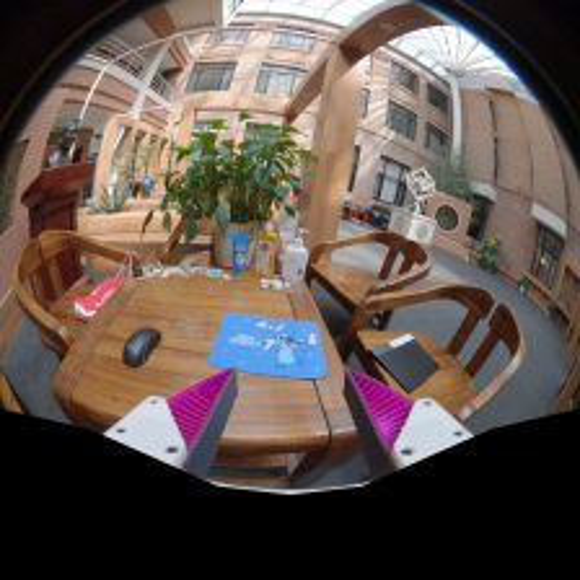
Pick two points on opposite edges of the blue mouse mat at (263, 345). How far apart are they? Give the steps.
True size ≈ 25.7 cm
Opposite edges: (216, 339), (324, 353)
Apparent size = √((324 - 216)² + (353 - 339)²) = 109 px
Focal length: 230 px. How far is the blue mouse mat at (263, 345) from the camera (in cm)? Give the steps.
Depth = focal length × true size / apparent size = 230 × 25.7 / 109 = 54.2 cm
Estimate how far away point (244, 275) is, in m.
0.842
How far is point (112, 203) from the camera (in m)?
2.250
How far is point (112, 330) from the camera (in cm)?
43.2
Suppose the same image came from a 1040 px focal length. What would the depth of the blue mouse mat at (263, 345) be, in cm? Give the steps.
Depth = focal length × true size / apparent size = 1040 × 25.7 / 109 = 245.2 cm
